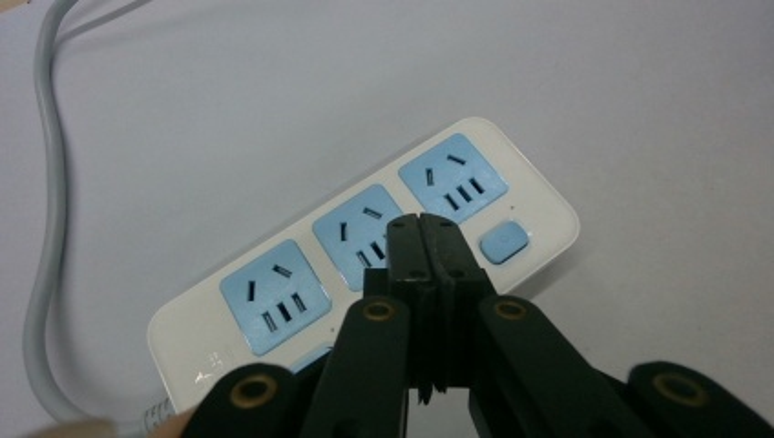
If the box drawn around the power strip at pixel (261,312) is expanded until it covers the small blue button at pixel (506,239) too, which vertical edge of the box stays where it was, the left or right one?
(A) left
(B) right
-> (A)
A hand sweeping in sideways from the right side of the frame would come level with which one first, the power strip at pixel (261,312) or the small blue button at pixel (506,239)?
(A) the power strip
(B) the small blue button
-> (B)
